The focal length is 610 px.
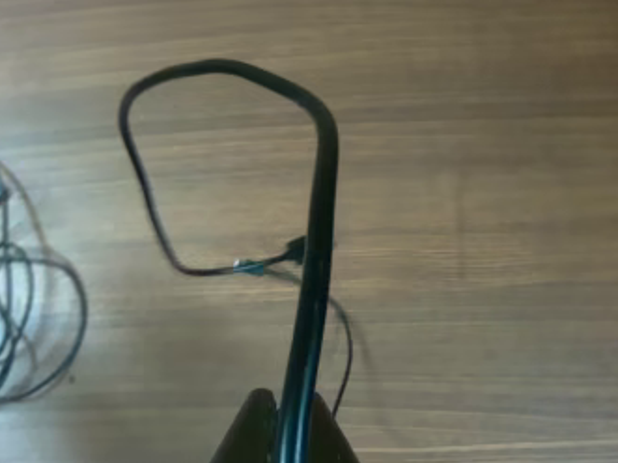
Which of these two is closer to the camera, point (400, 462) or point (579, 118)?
point (400, 462)

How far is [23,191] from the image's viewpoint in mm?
529

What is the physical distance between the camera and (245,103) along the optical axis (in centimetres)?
53.8

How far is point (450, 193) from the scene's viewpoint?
51.5 cm

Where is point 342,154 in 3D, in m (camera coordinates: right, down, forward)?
(0.029, -0.068, 0.526)

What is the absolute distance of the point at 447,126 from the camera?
0.527 meters

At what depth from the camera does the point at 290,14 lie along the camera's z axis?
1.817 ft

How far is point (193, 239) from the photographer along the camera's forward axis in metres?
0.515

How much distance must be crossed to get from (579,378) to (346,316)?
0.186 m

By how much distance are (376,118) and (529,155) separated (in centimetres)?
13.4

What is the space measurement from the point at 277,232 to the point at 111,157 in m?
0.165

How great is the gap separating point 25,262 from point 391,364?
1.055 ft

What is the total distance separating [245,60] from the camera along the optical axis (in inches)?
21.49

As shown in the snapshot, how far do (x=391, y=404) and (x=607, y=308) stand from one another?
0.188 meters

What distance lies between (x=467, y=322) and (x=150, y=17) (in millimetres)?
396

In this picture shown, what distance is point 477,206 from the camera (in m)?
0.512

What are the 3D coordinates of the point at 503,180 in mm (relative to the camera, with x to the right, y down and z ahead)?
(164, -44, 516)

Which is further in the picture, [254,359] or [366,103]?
[366,103]

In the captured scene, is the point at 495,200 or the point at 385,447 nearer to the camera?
the point at 385,447

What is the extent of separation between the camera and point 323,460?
0.071 metres

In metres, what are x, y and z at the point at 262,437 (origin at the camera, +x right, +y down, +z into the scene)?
(-0.006, 0.026, 0.078)
